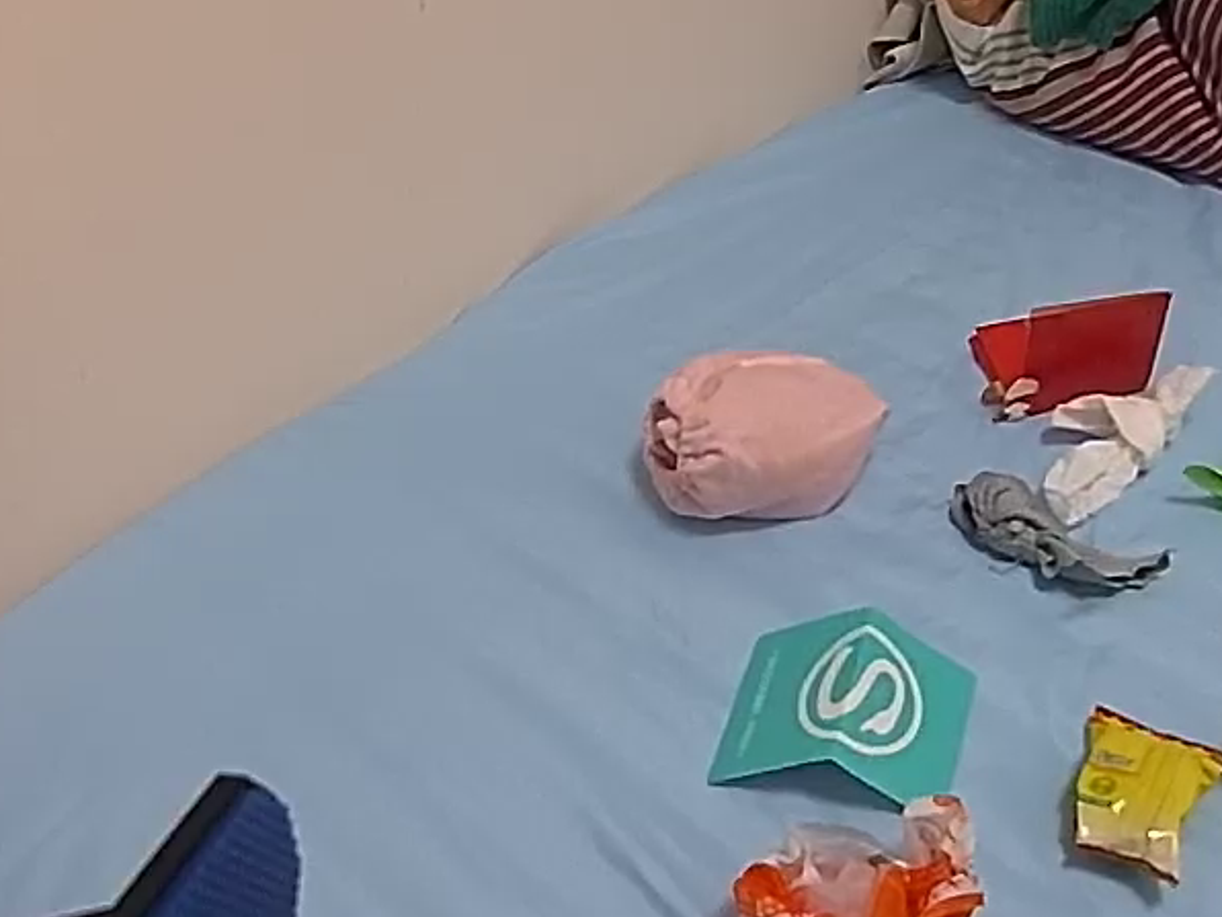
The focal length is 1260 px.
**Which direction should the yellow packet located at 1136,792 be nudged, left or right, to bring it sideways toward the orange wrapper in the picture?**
left

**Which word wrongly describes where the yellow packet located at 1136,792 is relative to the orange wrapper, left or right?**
left

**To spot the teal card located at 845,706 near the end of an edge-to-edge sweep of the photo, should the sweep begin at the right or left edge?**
left

